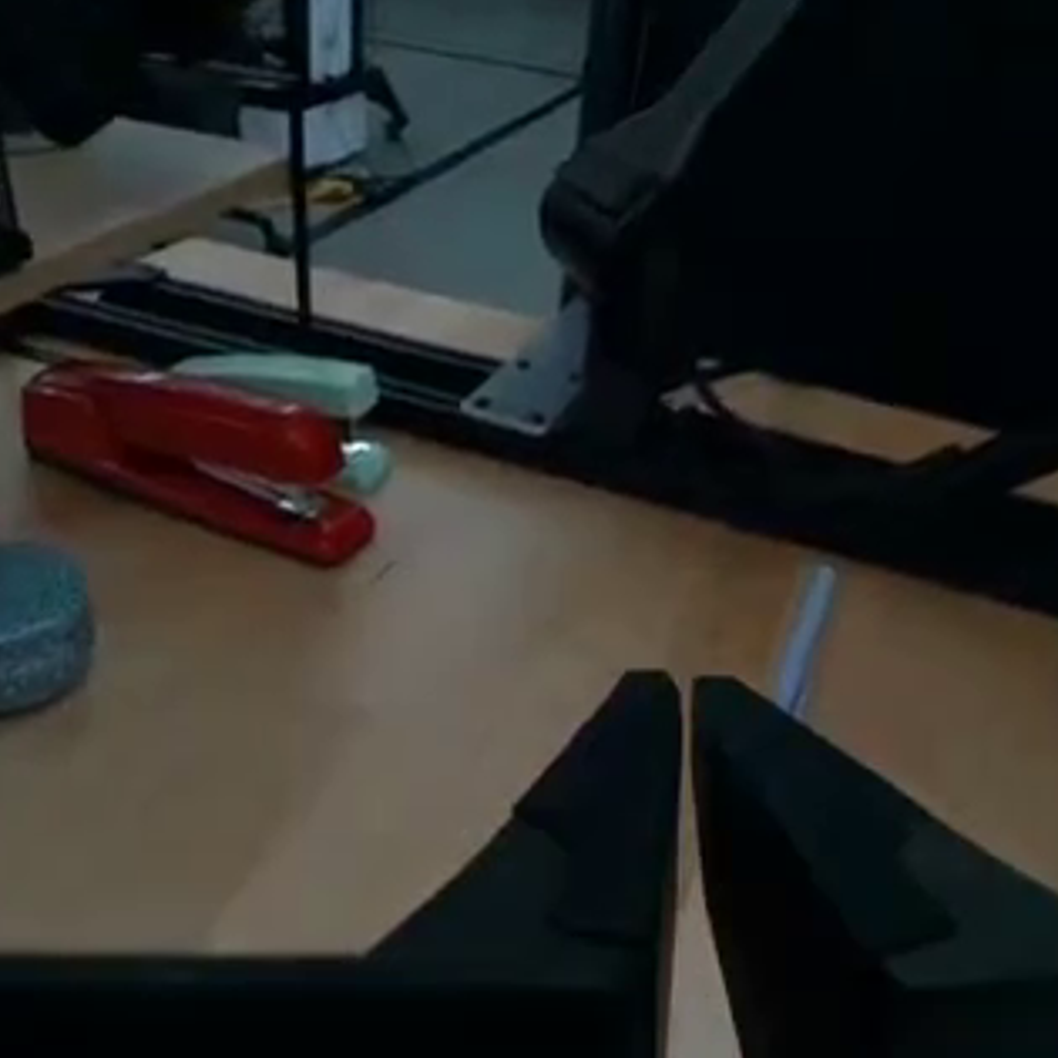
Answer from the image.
<question>How wide do my fingers need to spread to hold the red stapler, in mm?</question>
<answer>63 mm</answer>
<question>Tell me the distance between the blue patterned round tin at pixel [1, 606] and the red stapler at pixel [223, 455]. (Unit: mm)</question>
<answer>131 mm</answer>
